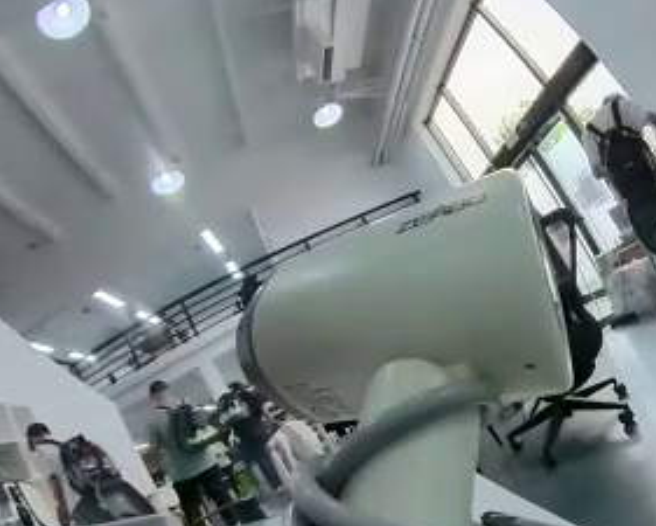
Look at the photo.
The camera is separated from the point at (271, 190) by 7.19 meters.
The range from the camera to the point at (213, 54) is 5.34 meters.
The depth of the point at (185, 90) is 5.62 meters.
Measured from the camera, the closer of the point at (496, 255) and the point at (295, 372) is the point at (496, 255).
In the real scene, the point at (213, 54) and the point at (295, 372) are separated by 6.43 meters, point to point.
